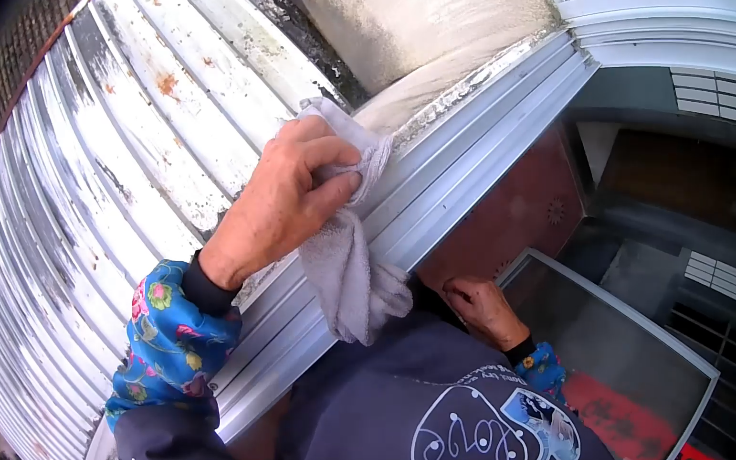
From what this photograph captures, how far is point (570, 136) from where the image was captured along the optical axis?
1402mm

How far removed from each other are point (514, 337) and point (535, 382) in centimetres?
7.4

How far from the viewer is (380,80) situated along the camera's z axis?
104.0cm

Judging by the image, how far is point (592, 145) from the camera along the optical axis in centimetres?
138.5

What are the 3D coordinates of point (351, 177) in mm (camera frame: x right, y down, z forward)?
(-14, -43, 240)

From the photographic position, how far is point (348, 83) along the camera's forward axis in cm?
126.5

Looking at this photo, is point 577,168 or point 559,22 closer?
point 559,22

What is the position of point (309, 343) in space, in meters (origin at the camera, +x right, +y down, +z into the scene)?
(-0.064, 0.121, 0.299)

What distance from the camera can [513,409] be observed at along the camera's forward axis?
0.600 ft

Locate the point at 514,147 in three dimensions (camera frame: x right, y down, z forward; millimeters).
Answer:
(186, -109, 336)

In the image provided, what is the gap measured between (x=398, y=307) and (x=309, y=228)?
135 millimetres

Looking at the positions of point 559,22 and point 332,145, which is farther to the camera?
point 559,22

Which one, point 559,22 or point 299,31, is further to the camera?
point 299,31

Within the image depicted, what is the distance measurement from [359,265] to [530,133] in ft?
0.94

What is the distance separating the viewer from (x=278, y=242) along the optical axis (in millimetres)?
196

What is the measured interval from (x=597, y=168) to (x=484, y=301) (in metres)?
1.81

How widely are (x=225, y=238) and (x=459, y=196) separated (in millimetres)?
252

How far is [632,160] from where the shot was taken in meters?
1.20

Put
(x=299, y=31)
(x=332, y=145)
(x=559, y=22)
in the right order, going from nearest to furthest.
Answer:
(x=332, y=145)
(x=559, y=22)
(x=299, y=31)

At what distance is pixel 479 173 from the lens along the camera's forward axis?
1.084ft

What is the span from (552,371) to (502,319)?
0.12m

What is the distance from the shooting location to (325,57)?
119.9 cm

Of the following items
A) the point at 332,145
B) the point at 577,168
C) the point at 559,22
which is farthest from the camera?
the point at 577,168
